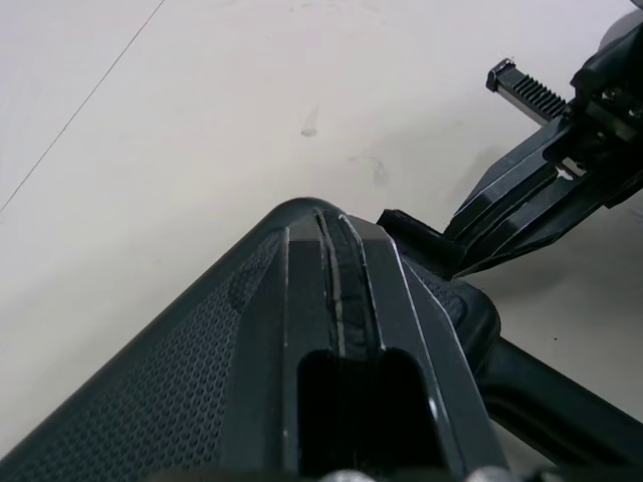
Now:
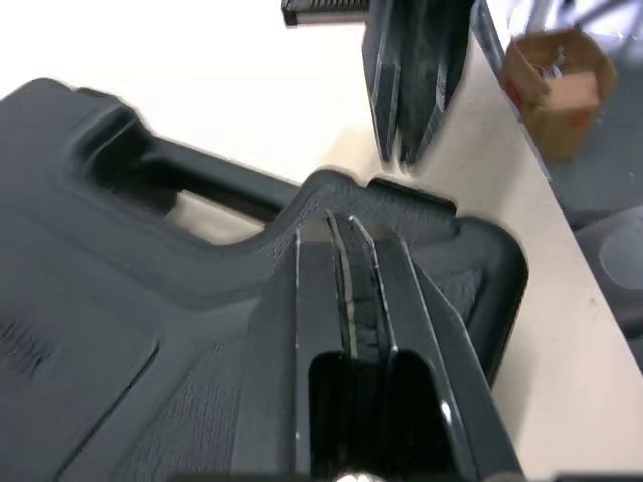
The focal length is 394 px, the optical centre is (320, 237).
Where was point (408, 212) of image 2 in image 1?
moved
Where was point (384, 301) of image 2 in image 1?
on the gripper
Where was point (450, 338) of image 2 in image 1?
on the gripper
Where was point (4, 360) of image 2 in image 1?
out of view
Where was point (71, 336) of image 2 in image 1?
out of view
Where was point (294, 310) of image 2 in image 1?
on the gripper
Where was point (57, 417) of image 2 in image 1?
out of view
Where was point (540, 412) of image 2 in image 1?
out of view
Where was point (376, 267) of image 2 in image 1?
on the gripper
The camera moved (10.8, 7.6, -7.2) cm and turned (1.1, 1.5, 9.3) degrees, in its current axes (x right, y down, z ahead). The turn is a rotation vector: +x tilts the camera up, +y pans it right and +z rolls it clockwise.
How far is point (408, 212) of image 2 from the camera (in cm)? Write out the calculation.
Same point in image 1: it moved, so can't triangulate
Depth by eye ≈ 12.2 cm
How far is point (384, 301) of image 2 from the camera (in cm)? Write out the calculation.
Same point in image 1: it moves with the camera, so can't triangulate
Depth by eye ≈ 6.2 cm
